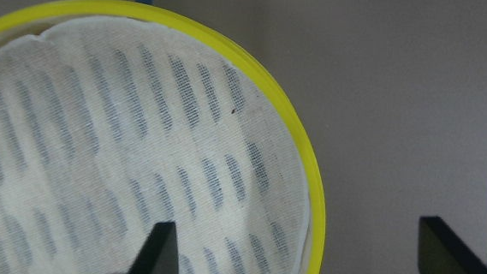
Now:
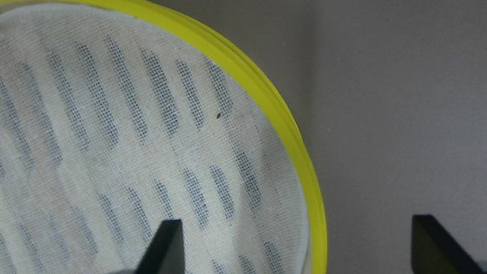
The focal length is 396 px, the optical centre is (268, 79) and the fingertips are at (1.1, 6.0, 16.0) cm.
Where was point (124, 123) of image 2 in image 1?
[153, 117]
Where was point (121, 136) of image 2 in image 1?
[150, 128]
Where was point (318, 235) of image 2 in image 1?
[318, 214]
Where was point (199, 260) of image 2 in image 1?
[215, 238]
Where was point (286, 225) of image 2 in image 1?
[290, 207]
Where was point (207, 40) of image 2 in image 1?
[226, 45]
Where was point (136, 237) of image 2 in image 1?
[161, 217]
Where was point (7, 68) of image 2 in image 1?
[55, 70]
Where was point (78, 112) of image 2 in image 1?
[114, 108]
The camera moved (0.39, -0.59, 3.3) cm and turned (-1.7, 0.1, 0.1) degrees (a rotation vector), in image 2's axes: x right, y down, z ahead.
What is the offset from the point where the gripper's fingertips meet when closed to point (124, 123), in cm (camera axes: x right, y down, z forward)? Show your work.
In image 1: (153, 117)
Lens distortion: small
Corrected for the turn = (153, 117) rotated by (1.7, -0.1, -0.1) degrees = (153, 105)
Shift in x = 153 − 124 = 29 px
Pixels from centre = 153 − 268 = -115 px
Depth = (focal length × move right − pixels from centre × move ahead) / shift = (396 × 0.39 − (-115) × 3.3) / 29 = (154.44 − (-379.5)) / 29 = 533.94 / 29 = 18.4 cm
Right of the camera = (x − centre x) × depth / focal length = (124 − 268) × 18.4 / 396 = -6.7 cm
Down from the camera = (y − centre y) × depth / focal length = (123 − 79) × 18.4 / 396 = 2.0 cm
Offset = (right, down, depth) − fingertips = (-6.7, 2.0, 18.4) − (1.1, 6.0, 16.0) = (-7.8, -4.0, 2.4) cm
Would the fingertips close on that exact spot? no
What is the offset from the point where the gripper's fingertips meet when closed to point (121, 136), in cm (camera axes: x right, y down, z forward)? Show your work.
In image 1: (150, 128)
Lens distortion: small
Corrected for the turn = (150, 128) rotated by (1.7, -0.1, -0.1) degrees = (150, 116)
Shift in x = 150 − 121 = 29 px
Pixels from centre = 150 − 268 = -118 px
Depth = (focal length × move right − pixels from centre × move ahead) / shift = (396 × 0.39 − (-118) × 3.3) / 29 = (154.44 − (-389.4)) / 29 = 543.84 / 29 = 18.8 cm
Right of the camera = (x − centre x) × depth / focal length = (121 − 268) × 18.8 / 396 = -7.0 cm
Down from the camera = (y − centre y) × depth / focal length = (136 − 79) × 18.8 / 396 = 2.7 cm
Offset = (right, down, depth) − fingertips = (-7.0, 2.7, 18.8) − (1.1, 6.0, 16.0) = (-8.1, -3.3, 2.8) cm
Would the fingertips close on that exact spot? no
